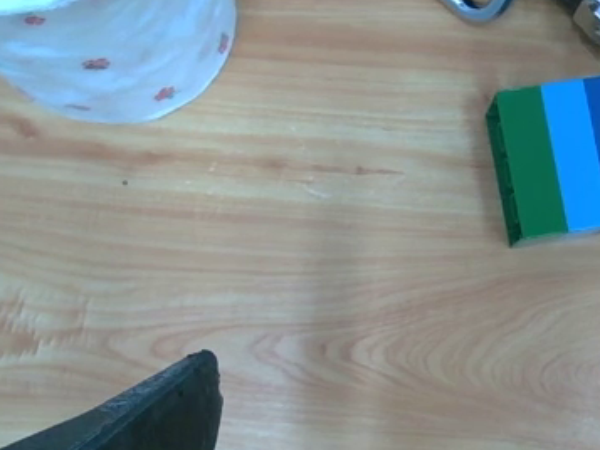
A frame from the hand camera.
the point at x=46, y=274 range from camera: 0.339 m
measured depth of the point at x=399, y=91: 0.336 m
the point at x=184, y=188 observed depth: 0.339 m
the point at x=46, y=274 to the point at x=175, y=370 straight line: 0.222 m
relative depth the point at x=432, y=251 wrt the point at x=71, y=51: 0.055 m
